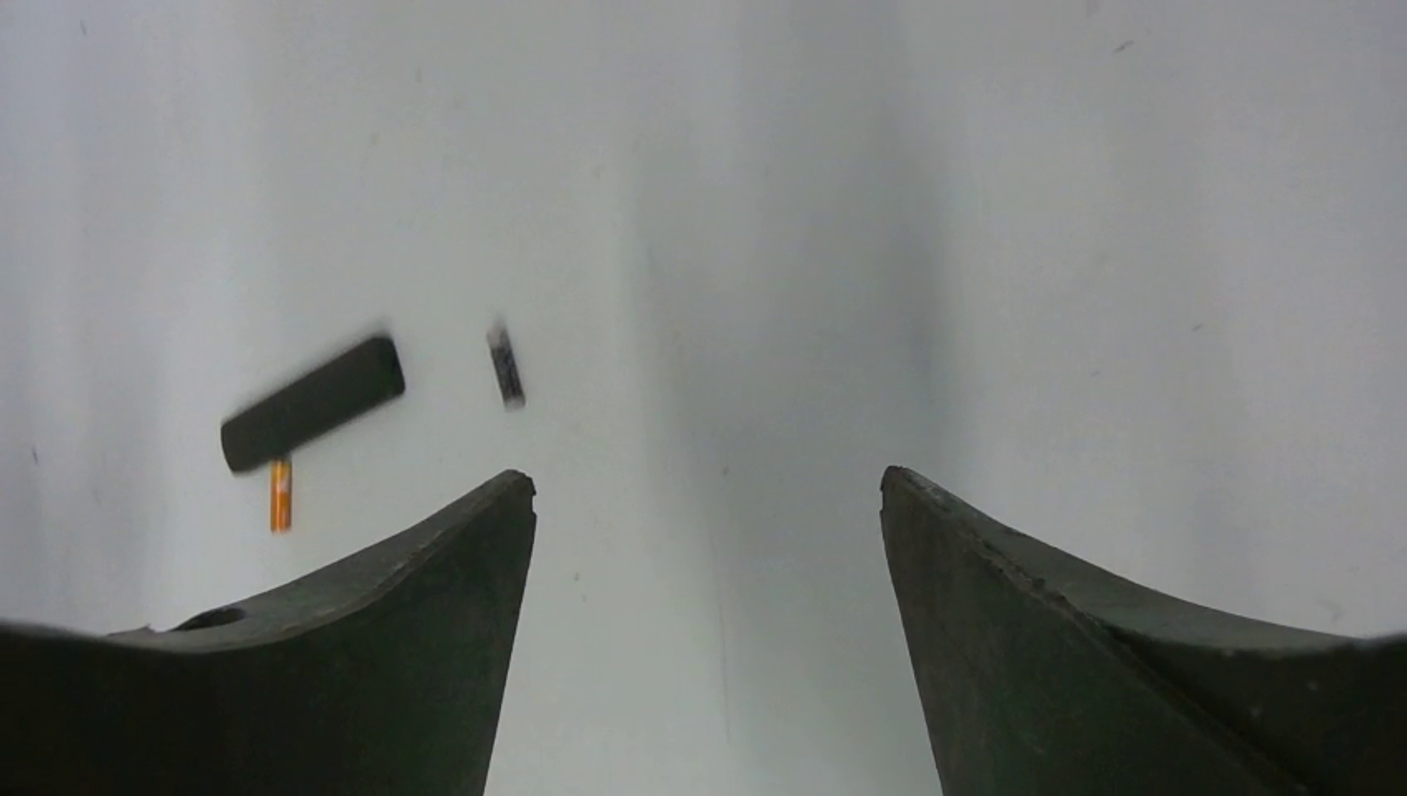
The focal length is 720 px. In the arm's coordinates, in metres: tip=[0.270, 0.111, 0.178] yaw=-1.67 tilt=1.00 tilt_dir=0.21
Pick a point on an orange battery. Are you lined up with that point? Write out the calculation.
Orange battery: at (281, 481)
Spot straight below the gripper: (879, 456)
Error right in the image ≈ -0.370 m
Error up in the image ≈ -0.020 m
Image right, in the arm's axes = (cos(yaw), sin(yaw)) = (cos(-1.67), sin(-1.67)) = (-0.099, -0.995)
Image up, in the arm's axes = (-sin(yaw), cos(yaw)) = (0.995, -0.099)
Move = error right × image right + error up × image up = -0.370 × (-0.099, -0.995) + (-0.020) × (0.995, -0.099) = (0.017, 0.370) m
Goal = tip + move = (0.270, 0.111) + (0.017, 0.370) = (0.287, 0.481) m
Length of the move = √(0.017² + 0.370²) = 0.370 m
Lined up (within 0.02 m)? 0.370 ≥ 0.02, so no
